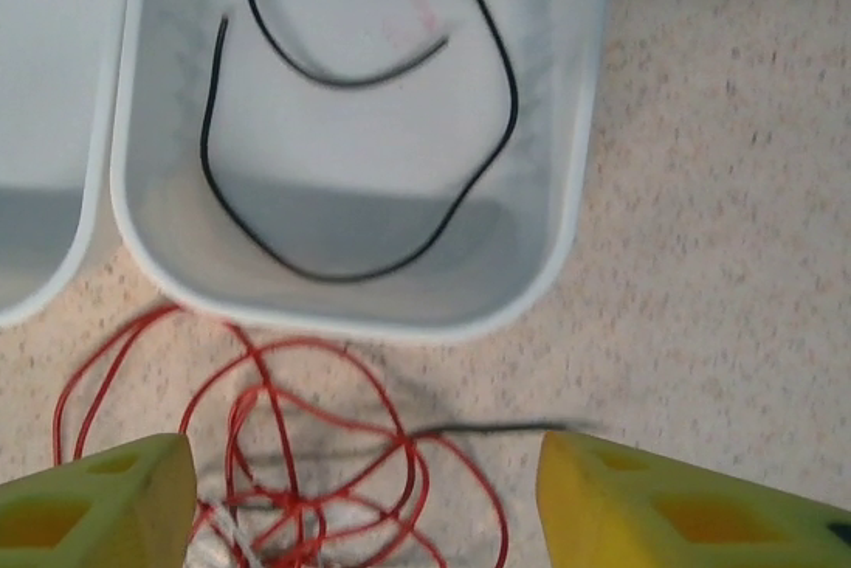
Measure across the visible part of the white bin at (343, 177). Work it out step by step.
True span ≈ 16.3 cm
Edges: (121, 61), (591, 108)
Apparent span = √((591 - 121)² + (108 - 61)²) = 472 px
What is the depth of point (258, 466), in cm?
27.8
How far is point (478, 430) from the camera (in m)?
0.277
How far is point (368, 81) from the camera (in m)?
0.270
